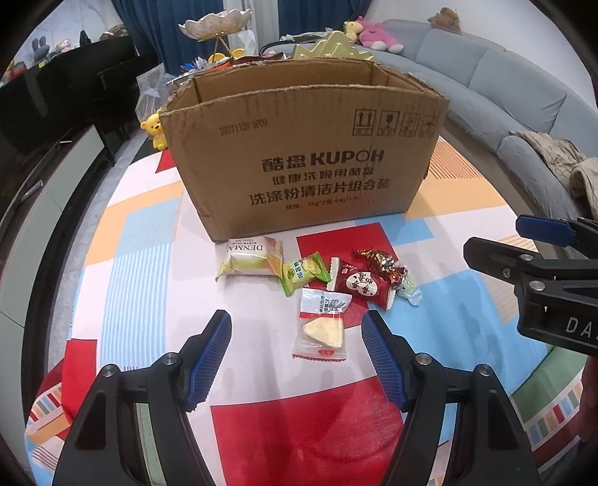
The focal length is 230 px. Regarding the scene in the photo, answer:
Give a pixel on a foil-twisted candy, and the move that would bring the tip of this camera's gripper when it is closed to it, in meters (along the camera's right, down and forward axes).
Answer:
[381,263], offset (0.076, -0.026, 0.066)

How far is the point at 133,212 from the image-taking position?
0.931 feet

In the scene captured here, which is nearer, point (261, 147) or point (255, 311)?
point (261, 147)

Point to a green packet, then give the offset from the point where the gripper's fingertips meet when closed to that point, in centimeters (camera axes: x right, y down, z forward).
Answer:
[307, 272], offset (0.9, -1.8, 7.0)

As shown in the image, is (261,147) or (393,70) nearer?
(261,147)

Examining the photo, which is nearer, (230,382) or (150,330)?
(230,382)

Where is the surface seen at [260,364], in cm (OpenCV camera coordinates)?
(-3.0, 9.0, 17.1)

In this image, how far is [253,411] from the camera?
149 mm

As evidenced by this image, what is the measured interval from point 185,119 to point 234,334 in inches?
6.79

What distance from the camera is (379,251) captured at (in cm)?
20.5

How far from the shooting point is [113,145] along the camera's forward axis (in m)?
1.30

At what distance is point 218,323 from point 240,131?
0.400 feet

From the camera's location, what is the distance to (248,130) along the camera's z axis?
138mm

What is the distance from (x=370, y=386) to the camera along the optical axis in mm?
156

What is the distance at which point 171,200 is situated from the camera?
0.948 ft

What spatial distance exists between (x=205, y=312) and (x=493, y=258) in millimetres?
223

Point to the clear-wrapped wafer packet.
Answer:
[322, 323]

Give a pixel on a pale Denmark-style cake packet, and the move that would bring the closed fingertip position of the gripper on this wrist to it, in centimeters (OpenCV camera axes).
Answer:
(251, 257), offset (-3.8, -3.2, 6.4)

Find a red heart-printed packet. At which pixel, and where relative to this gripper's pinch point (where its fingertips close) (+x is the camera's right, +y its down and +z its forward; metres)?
[360,286], offset (0.054, -0.008, 0.055)

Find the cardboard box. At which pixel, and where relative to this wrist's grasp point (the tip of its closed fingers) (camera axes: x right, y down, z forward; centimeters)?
(307,149), offset (0.8, -11.3, 3.0)

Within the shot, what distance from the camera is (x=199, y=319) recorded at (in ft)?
0.64

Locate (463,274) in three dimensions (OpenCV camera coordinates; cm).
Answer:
(18.5, 2.2, 20.5)

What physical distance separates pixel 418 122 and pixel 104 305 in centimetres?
37.7
